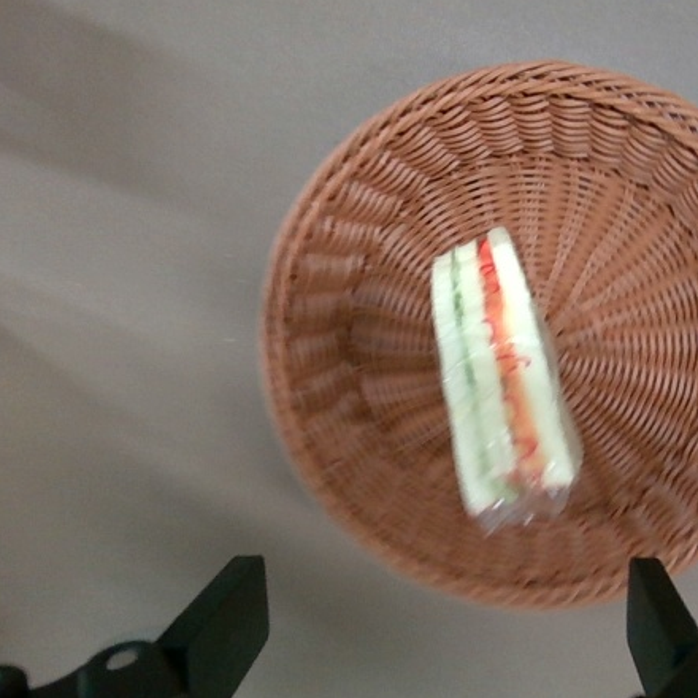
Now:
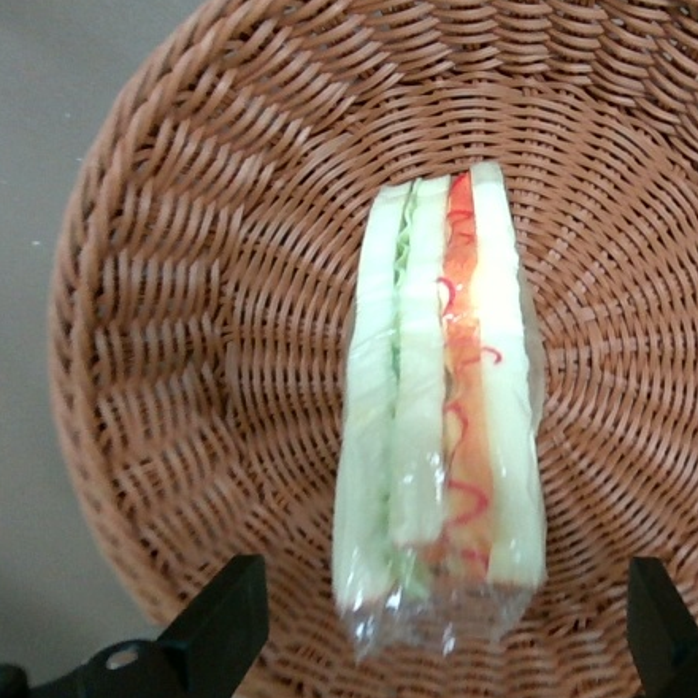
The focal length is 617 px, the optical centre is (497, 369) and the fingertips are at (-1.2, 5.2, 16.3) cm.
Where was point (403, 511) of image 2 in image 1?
[493, 460]
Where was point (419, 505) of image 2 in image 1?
[501, 455]
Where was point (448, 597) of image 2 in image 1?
[525, 497]
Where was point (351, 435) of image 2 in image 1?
[456, 424]
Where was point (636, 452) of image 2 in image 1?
[641, 388]
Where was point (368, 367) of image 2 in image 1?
[457, 384]
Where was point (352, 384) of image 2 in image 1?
[451, 394]
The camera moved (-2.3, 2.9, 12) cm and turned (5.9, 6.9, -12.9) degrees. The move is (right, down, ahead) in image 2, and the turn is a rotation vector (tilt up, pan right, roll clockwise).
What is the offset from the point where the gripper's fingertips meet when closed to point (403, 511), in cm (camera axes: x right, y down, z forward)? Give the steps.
Match in image 1: (493, 460)
Lens distortion: small, but the point shifts too little to triangulate reliably
Estimated depth ≈ 14.6 cm
Right of the camera = (x − centre x) × depth / focal length = (403 − 497) × 14.6 / 617 = -2.2 cm
Down from the camera = (y − centre y) × depth / focal length = (511 − 369) × 14.6 / 617 = 3.4 cm
From the fingertips = (right, down, depth) − fingertips = (-2.2, 3.4, 14.6) − (-1.2, 5.2, 16.3) = (-1.0, -1.8, -1.7) cm
Between the fingers? no
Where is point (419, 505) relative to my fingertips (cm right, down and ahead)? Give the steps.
Match in image 1: (501, 455)
Lens distortion: small, but the point shifts too little to triangulate reliably
Estimated depth ≈ 14.6 cm
Right of the camera = (x − centre x) × depth / focal length = (419 − 497) × 14.6 / 617 = -1.8 cm
Down from the camera = (y − centre y) × depth / focal length = (505 − 369) × 14.6 / 617 = 3.2 cm
From the fingertips = (right, down, depth) − fingertips = (-1.8, 3.2, 14.6) − (-1.2, 5.2, 16.3) = (-0.6, -2.0, -1.7) cm
Between the fingers? no
